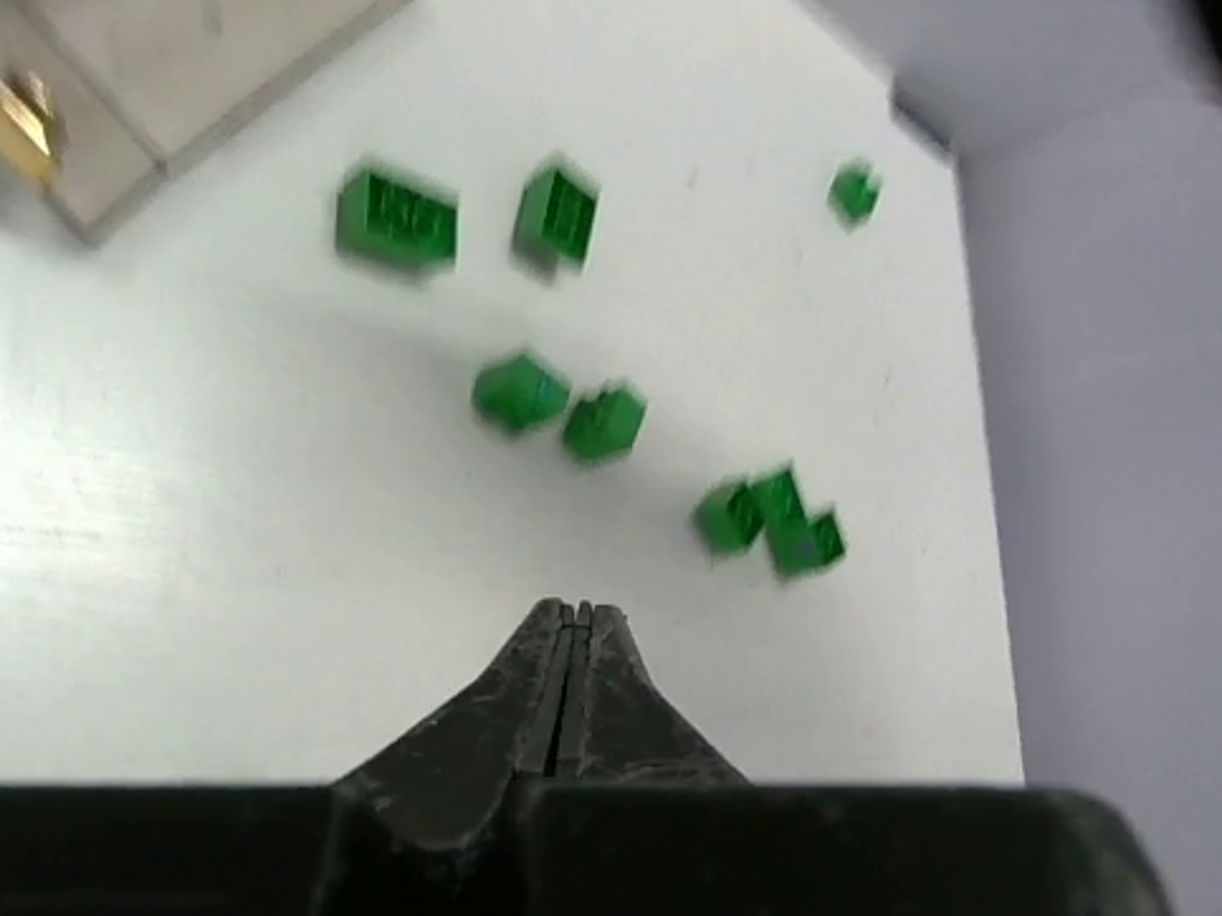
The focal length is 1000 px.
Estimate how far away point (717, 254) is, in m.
0.622
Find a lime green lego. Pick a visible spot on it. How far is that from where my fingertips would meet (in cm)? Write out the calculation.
Where the fingertips would meet: pixel (577, 625), depth ≈ 14.9 cm
Lime green lego: pixel (393, 218), depth ≈ 42.9 cm
Forward = object depth − fingertip depth = 42.9 − 14.9 = 28.0 cm
Right of the fingertips ≈ -9.0 cm
Down from the fingertips ≈ -14.4 cm
Distance = √(forward² + right² + down²) = √(28.0² + (-9.0)² + (-14.4)²) = 32.7 cm
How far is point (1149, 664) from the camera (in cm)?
80.0
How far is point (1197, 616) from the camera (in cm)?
78.2
